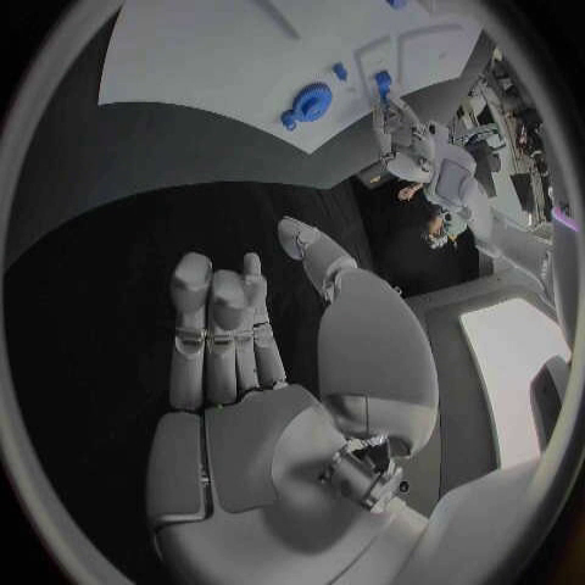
(1) Work out which of the spot at pixel [278, 132] and the spot at pixel [278, 110] is closer to the camera.
Solution: the spot at pixel [278, 110]
(2) I'd like the distance from the camera to the spot at pixel [218, 137]. (Unit: m)
Solution: 0.181 meters
(3) Verify: the spot at pixel [244, 124] has smaller depth from the camera than the spot at pixel [272, 167].
Solution: yes
(4) What's the distance to the spot at pixel [277, 121] from the camera position? (Unit: m)
Solution: 0.199 meters
(5) Work out how far the spot at pixel [245, 115] is from the camera's viewpoint. (Unit: m)
Solution: 0.163 meters
(6) distance from the spot at pixel [278, 132] to the spot at pixel [244, 124]? (Unit: m)
Solution: 0.065 meters
